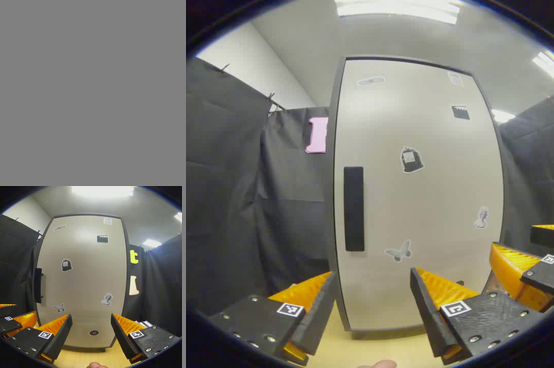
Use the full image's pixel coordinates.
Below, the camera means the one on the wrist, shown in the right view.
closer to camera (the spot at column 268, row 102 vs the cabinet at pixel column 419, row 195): cabinet at pixel column 419, row 195
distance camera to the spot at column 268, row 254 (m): 0.91
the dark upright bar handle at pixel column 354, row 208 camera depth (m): 0.26
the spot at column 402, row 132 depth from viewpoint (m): 0.28
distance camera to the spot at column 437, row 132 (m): 0.28
